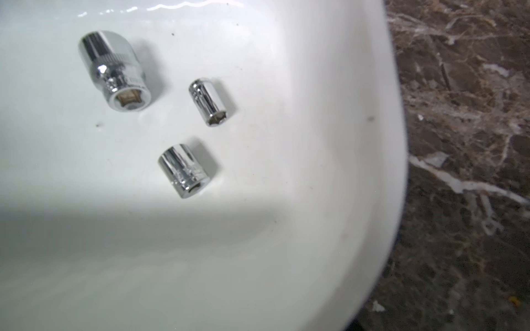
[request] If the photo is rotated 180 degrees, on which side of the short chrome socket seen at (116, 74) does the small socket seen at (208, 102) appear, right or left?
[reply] left
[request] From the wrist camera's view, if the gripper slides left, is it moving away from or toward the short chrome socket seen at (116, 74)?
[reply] toward
